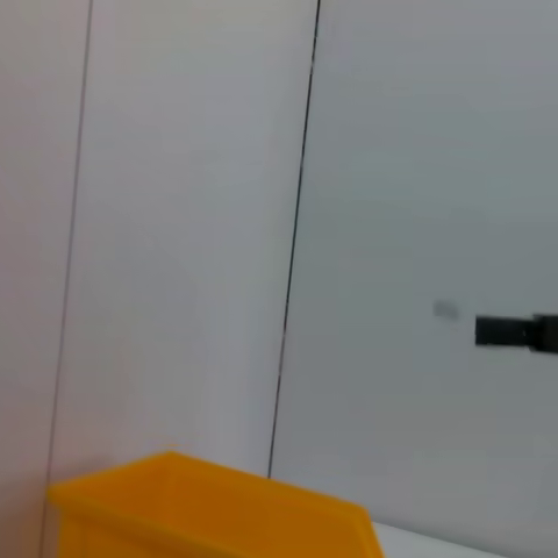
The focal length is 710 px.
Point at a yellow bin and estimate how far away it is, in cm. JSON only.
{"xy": [172, 505], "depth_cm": 59.2}
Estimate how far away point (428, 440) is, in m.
0.823
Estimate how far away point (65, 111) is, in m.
0.527
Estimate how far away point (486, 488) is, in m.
0.796
